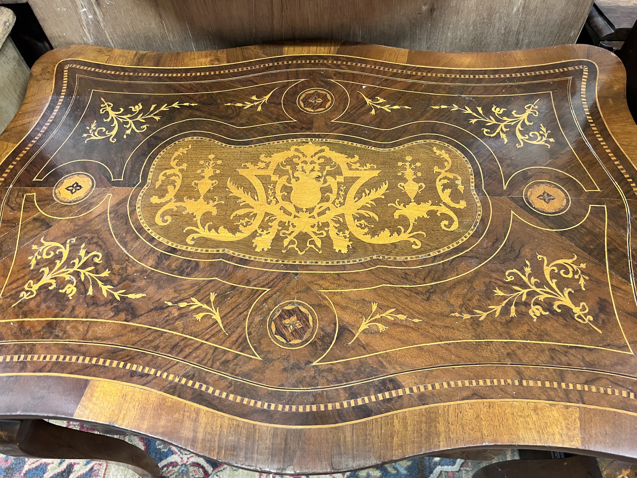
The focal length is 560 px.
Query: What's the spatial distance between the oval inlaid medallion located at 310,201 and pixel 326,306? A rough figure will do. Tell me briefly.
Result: approx 0.15m
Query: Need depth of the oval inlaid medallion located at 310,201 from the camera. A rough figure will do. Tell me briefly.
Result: It's 0.74m away.
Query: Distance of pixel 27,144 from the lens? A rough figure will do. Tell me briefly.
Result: 0.79m, roughly.
